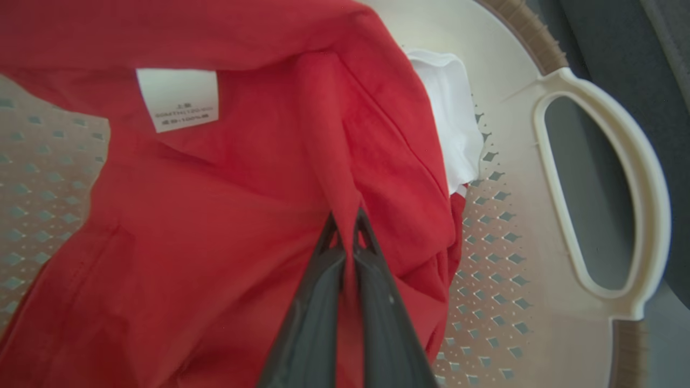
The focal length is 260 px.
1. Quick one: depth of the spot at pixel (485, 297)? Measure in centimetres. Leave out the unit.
16.6
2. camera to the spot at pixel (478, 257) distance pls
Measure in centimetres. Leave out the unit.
17.6
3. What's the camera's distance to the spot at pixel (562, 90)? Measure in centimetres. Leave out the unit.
12.4
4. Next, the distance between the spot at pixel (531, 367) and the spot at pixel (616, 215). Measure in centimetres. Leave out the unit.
33.7
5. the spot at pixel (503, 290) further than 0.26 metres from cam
No.
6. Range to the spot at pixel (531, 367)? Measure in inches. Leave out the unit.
4.9
